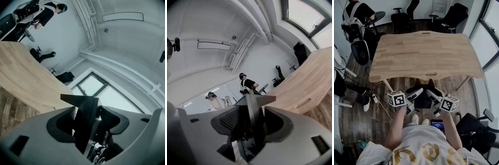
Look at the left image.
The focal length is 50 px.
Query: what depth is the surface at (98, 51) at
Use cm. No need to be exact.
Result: 227 cm
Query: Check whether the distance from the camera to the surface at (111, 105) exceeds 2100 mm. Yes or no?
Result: No
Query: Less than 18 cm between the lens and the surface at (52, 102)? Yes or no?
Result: No
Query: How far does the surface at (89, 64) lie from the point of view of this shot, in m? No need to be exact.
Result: 2.21 m
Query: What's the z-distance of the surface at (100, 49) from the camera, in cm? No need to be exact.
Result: 231 cm
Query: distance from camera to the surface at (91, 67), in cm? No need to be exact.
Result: 201 cm
